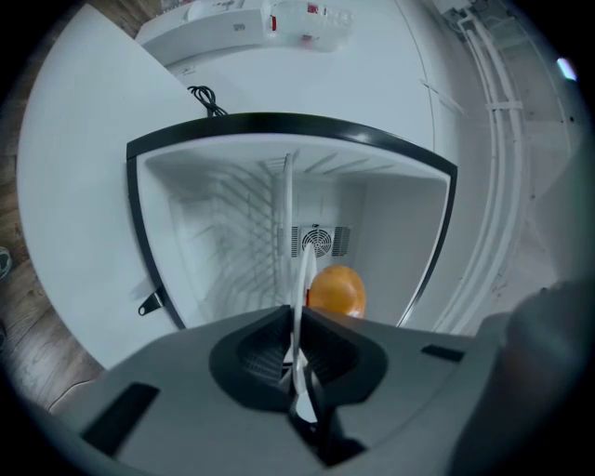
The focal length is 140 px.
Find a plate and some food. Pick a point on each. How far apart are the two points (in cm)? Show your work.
Plate: at (298, 321), depth ≈ 8.1 cm
Food: at (335, 291), depth ≈ 11.7 cm
Gap across the image ≈ 3.3 cm
Depth gap = 11.7 - 8.1 = 3.6 cm
Distance = sqrt(gap across the image^2 + depth gap^2) = sqrt(3.3^2 + 3.6^2) = 4.9 cm
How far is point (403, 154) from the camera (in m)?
0.123
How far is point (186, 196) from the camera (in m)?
0.186
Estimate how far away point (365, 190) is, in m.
0.339
